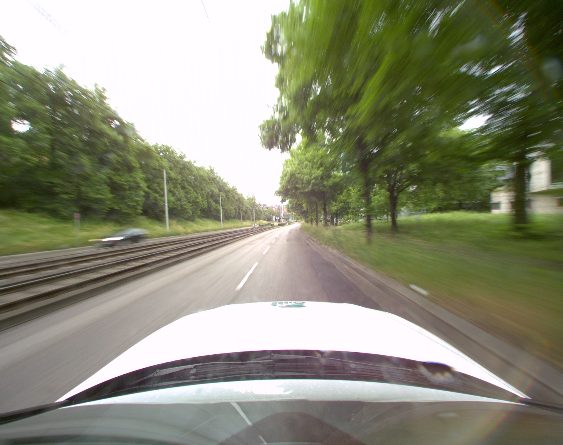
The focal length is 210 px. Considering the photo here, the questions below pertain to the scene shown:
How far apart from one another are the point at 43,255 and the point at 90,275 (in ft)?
46.1

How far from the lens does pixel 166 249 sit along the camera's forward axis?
13.7 m

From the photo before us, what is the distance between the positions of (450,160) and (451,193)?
5.13 meters

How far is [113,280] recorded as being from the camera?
5410 mm

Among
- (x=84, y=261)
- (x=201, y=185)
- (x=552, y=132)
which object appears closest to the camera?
(x=552, y=132)

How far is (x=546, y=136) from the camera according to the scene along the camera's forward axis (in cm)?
241

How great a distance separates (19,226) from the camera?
55.8ft

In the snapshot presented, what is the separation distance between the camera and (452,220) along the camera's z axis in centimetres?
1961

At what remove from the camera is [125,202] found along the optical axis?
27.4 meters

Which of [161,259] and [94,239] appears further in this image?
[94,239]

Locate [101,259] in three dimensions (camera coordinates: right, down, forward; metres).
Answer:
(-8.67, 1.80, 9.95)

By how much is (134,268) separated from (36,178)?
2157 cm

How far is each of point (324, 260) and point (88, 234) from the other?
25.4 metres

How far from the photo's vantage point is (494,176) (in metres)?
15.9

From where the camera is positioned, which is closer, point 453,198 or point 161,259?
point 161,259

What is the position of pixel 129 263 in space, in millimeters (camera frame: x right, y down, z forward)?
(-6609, 1748, 8903)

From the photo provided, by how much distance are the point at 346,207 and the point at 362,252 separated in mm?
52334

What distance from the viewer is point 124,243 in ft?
56.4

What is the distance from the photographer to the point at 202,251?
12773 mm

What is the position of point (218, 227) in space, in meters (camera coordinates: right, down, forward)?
(-18.55, 1.71, 58.18)

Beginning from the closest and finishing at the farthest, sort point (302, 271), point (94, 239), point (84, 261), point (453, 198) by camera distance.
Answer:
point (302, 271) < point (84, 261) < point (453, 198) < point (94, 239)

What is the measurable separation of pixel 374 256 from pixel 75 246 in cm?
2424

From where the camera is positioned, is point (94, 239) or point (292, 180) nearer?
point (292, 180)
